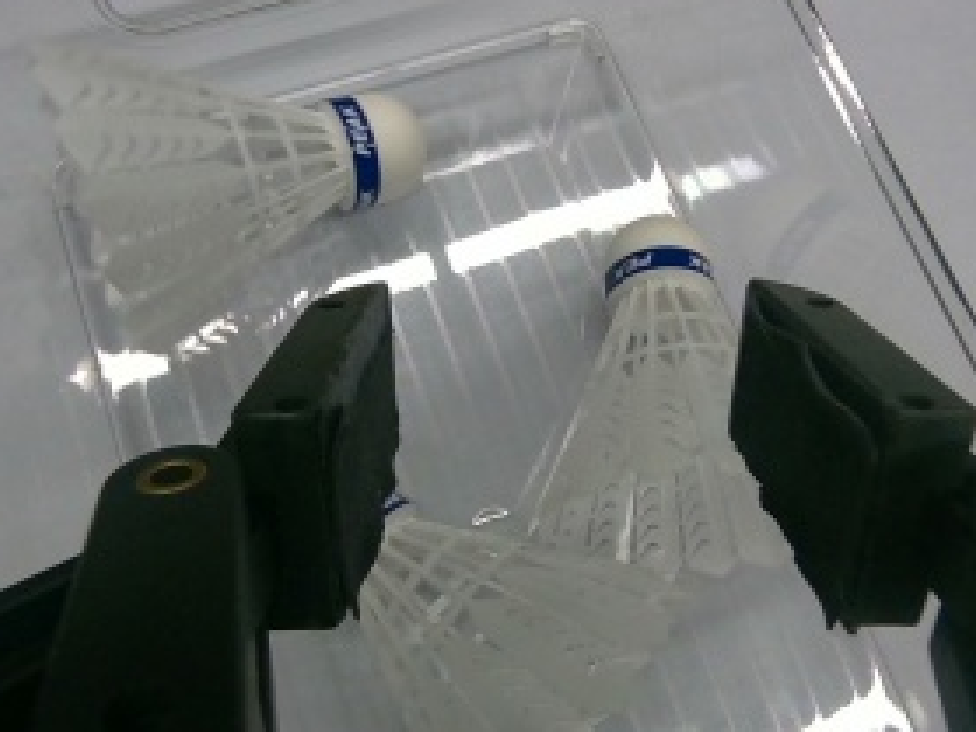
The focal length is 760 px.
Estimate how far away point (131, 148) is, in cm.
16.0
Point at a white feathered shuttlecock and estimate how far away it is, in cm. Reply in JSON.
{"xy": [211, 169], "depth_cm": 16.2}
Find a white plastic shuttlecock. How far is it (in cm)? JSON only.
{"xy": [515, 625], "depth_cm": 12.6}
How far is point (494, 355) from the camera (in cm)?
19.1
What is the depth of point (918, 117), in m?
0.222
